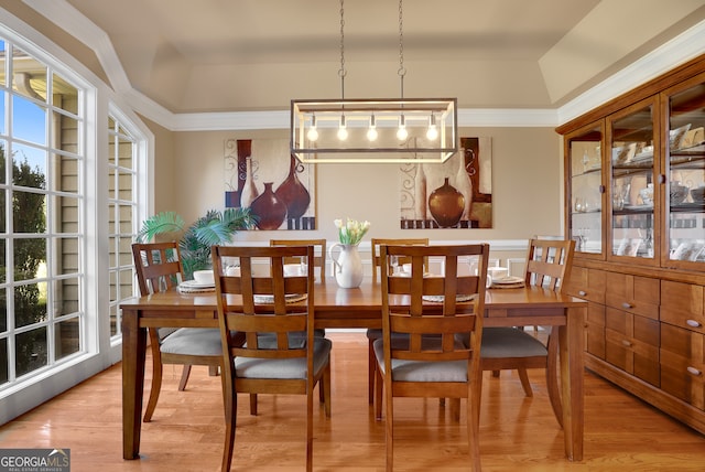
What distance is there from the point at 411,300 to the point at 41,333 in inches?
93.9

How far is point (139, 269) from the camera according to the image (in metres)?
2.10

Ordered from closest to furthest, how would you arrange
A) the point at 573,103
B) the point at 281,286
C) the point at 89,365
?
the point at 281,286
the point at 89,365
the point at 573,103

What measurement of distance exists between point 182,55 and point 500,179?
3.21m

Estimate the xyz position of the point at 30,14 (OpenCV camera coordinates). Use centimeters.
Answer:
(-180, -124, 225)

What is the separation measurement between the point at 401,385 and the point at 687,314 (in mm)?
1593

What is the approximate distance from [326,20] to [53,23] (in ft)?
5.67

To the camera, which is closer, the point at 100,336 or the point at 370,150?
the point at 370,150

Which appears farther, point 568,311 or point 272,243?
point 272,243

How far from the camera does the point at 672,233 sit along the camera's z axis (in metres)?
2.24

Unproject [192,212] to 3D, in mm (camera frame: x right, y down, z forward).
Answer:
(-1660, -245, 4160)

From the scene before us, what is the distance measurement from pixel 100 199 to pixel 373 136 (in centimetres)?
205

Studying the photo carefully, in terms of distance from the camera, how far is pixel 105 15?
8.77 ft

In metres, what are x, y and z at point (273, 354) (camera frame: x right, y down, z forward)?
(-0.33, 0.50, 1.69)

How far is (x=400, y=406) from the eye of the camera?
2.39 m

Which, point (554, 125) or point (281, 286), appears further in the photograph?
point (554, 125)

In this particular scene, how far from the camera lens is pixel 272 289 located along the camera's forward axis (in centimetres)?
163

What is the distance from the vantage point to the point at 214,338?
6.98 ft

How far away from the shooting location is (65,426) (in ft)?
7.03

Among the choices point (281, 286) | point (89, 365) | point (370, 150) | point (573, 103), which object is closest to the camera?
point (281, 286)

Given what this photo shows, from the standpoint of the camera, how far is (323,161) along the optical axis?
8.60ft

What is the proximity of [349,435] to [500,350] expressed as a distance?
879 mm

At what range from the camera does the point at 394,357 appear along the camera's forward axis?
168 centimetres
